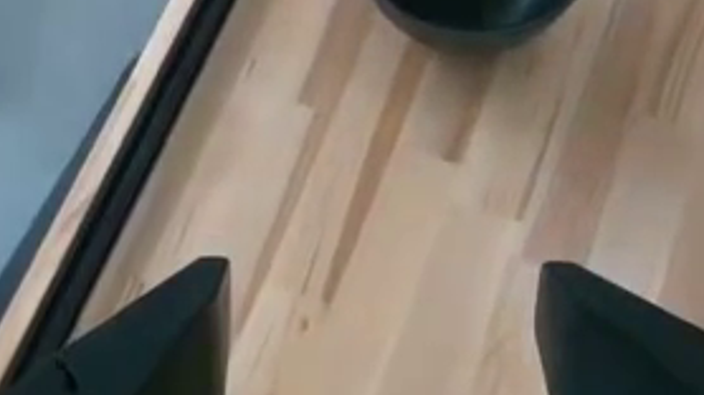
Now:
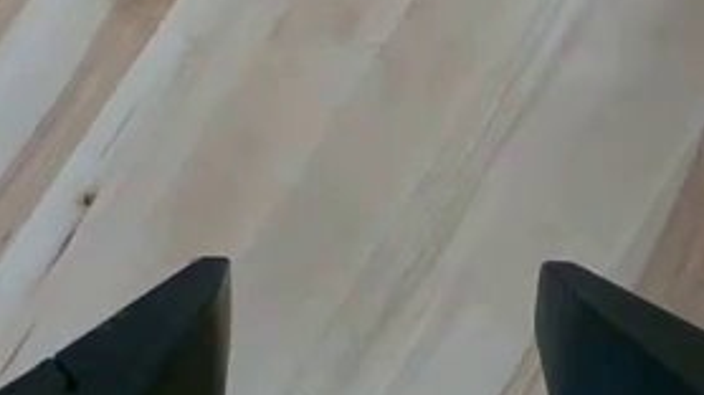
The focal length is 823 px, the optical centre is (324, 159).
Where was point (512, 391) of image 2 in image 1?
out of view
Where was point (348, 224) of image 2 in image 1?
out of view
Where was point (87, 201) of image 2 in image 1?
out of view
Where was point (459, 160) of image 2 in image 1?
out of view
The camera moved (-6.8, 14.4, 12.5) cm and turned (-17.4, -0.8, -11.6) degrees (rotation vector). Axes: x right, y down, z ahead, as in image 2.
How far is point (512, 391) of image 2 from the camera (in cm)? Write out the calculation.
Match in image 1: out of view, so can't triangulate
Depth: about 34.9 cm
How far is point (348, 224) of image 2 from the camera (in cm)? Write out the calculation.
Match in image 1: out of view, so can't triangulate
Depth: about 35.7 cm
